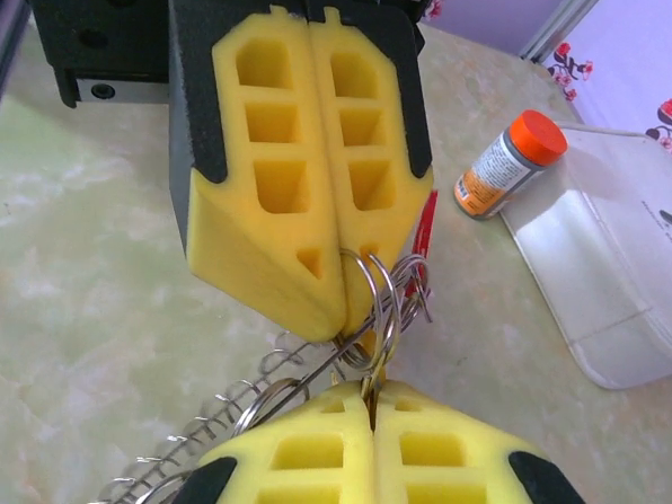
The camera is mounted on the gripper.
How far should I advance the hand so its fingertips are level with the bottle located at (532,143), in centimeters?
Something like 30.5 cm.
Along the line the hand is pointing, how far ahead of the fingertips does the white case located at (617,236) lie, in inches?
The white case located at (617,236) is 11.0 in ahead.
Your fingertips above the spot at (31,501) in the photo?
Yes.
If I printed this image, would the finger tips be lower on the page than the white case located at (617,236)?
Yes.
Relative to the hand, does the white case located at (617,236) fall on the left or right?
I'd say right.
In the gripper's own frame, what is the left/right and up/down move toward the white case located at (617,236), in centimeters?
In the tool frame, pointing the fingers straight at the white case located at (617,236) calls for a shift of 22.1 cm to the right and 9.0 cm down.
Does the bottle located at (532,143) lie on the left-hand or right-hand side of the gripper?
It's right for the bottle located at (532,143).
